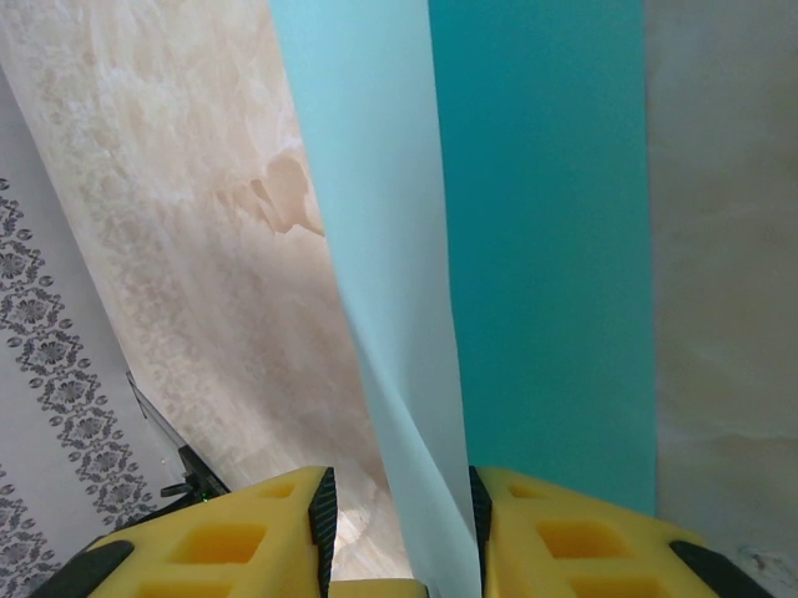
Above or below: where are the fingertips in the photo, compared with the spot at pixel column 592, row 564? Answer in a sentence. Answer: The fingertips appear above the spot at pixel column 592, row 564 in the photo.
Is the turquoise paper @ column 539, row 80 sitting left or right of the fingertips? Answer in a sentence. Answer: The turquoise paper @ column 539, row 80 lies to the gripper's right.
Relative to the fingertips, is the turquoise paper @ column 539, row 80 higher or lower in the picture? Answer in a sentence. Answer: In the picture, the turquoise paper @ column 539, row 80 appears higher than the fingertips.
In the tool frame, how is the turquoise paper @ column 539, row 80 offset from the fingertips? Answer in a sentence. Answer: You'd move 2.4 cm right, 7.1 cm up and 2.5 cm forward.
